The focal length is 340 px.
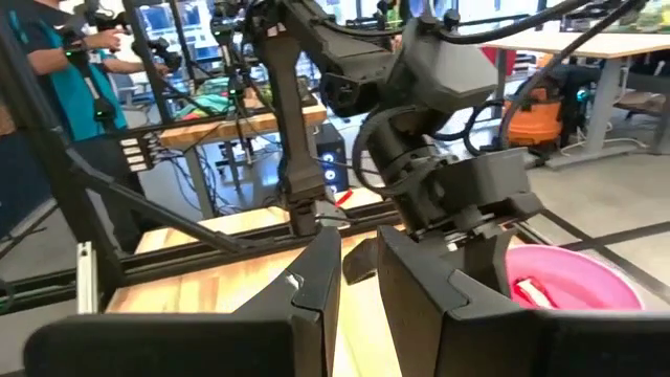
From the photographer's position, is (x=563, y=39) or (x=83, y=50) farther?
(x=563, y=39)

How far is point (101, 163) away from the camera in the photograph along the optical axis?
5.248 feet

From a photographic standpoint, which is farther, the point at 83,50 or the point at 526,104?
the point at 526,104

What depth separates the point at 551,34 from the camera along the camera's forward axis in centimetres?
317.3

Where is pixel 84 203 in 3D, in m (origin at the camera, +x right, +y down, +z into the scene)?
(-0.396, 0.027, 0.538)

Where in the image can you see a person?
(52, 72)

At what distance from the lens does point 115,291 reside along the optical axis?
0.607 meters

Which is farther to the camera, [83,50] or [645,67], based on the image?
[645,67]

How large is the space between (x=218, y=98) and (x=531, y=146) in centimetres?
256.4

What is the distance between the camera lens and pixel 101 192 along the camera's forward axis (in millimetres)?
535

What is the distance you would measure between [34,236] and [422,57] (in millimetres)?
3467

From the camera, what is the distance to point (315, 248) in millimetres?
86

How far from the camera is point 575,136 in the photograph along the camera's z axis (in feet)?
9.564

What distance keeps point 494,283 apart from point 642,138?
3533 mm

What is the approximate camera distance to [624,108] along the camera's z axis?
2.833 metres

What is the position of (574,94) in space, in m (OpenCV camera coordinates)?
(2.009, -0.765, 2.811)

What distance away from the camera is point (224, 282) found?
599mm

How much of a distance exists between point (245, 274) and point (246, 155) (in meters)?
2.727
